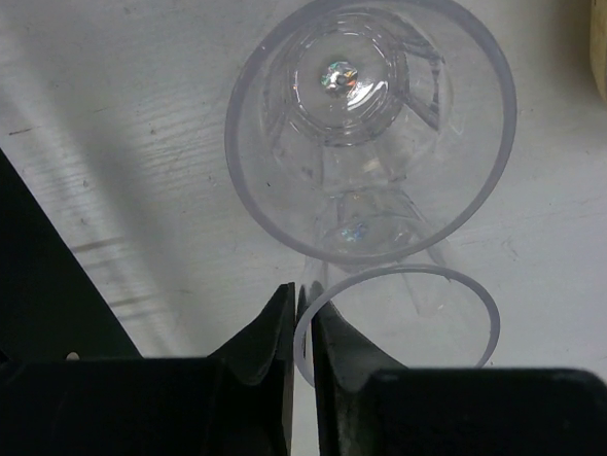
Question: what depth is the spot at pixel column 308, row 0 at
No need to be exact.
Answer: 5in

Question: Please verify whether the lens is less than 2.6in from the spot at pixel column 22, row 139. Reply YES or NO.
Answer: NO

Question: Estimate the depth separation of the spot at pixel column 301, row 276 relative to the spot at pixel column 225, row 58. No need to be exact.
Answer: 2in

Question: What's the distance to the spot at pixel column 220, row 40 from the camera position? No need to be exact.
Answer: 6in

Question: From the camera, how far is the spot at pixel column 97, row 137? No need to be exact.
Answer: 6in

Question: What's the range from the camera to the spot at pixel column 503, row 10? No need to be exact.
Answer: 5in

Question: Measure the spot at pixel column 225, row 58 to the spot at pixel column 301, row 276, straight line. No need to be exact.
Answer: 4in

